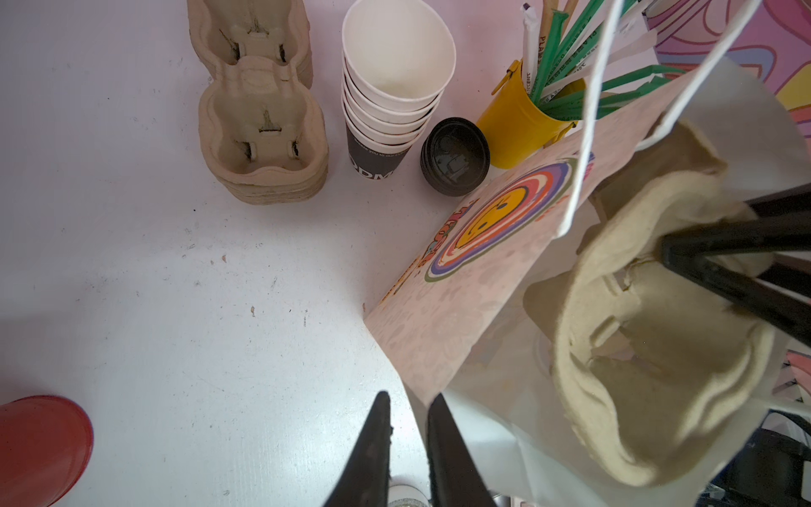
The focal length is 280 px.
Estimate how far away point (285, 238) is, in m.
0.336
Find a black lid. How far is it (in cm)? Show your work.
Position in the image: (454, 155)
Edges: (435, 189), (476, 126)
Span in pixels = sqrt((476 - 435)^2 + (189 - 126)^2) = 75 px
True span ≈ 10.1 cm
Distance from the camera = focal length * true span / span in pixels = 280 * 10.1 / 75 = 37.7 cm
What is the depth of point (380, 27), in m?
0.231
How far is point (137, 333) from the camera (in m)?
0.285
